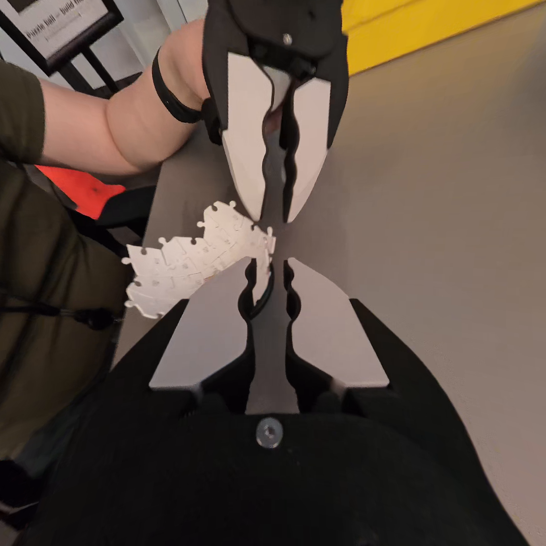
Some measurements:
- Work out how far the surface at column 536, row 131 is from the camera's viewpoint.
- roughly 201mm
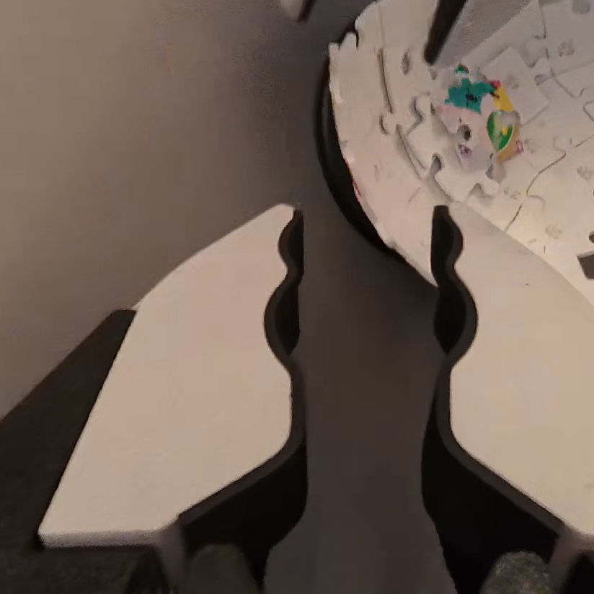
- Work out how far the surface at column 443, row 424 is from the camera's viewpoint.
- roughly 75mm
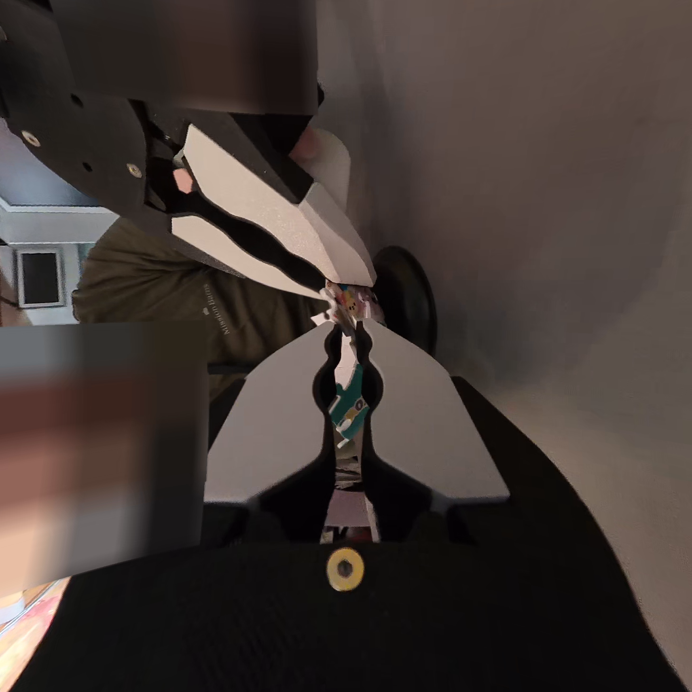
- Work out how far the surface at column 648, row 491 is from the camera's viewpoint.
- roughly 89mm
